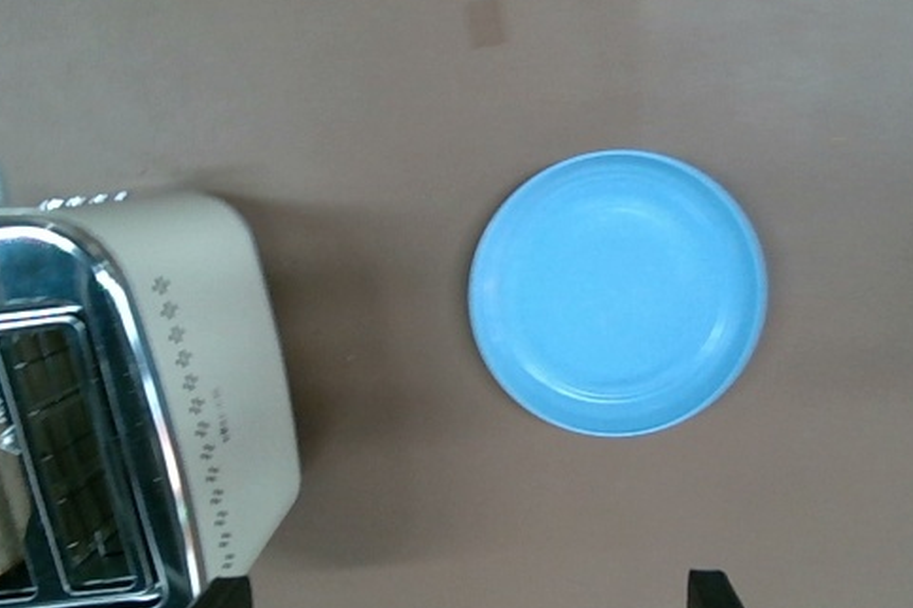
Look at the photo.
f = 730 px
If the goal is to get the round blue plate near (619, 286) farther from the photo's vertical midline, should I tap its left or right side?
Left.
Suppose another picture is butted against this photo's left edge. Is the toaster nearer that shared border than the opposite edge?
Yes.
